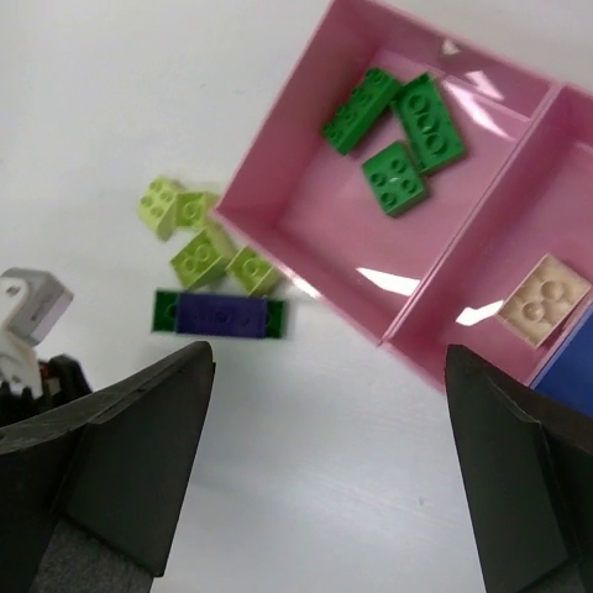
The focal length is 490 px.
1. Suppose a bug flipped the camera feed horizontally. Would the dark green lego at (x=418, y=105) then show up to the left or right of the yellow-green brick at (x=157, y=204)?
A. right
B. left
B
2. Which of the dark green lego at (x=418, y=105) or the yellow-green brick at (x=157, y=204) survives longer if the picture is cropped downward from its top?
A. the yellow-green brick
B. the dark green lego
A
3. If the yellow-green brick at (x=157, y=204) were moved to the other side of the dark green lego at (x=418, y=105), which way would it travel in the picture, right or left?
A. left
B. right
B
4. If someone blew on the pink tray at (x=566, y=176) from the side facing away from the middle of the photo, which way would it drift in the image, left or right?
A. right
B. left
B
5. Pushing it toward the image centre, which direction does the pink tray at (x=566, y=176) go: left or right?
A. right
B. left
B
